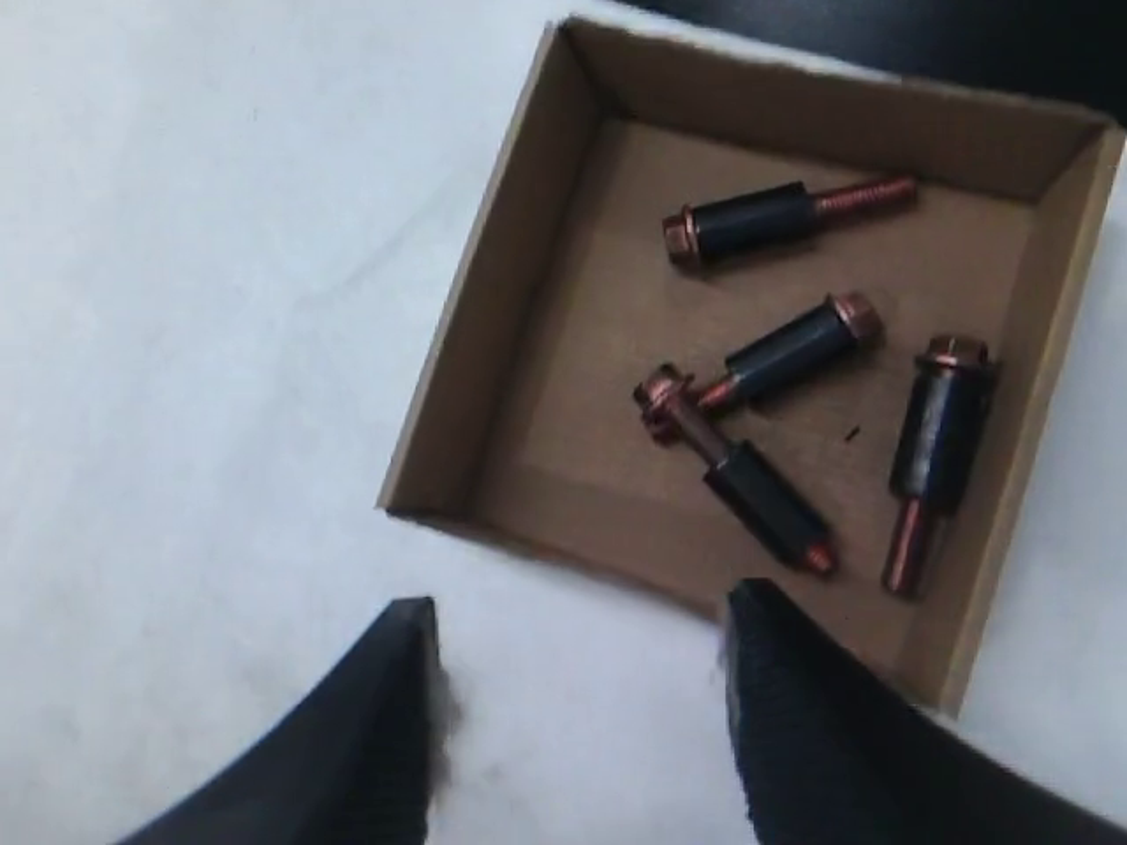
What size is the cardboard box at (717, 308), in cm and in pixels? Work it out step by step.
True span ~ 14.9 cm
Edge pixels: (476, 226), (1043, 419)
Apparent span = sqrt((1043 - 476)**2 + (419 - 226)**2) = 599 px
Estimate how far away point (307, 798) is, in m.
0.070
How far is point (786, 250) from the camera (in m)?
0.259
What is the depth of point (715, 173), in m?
0.267
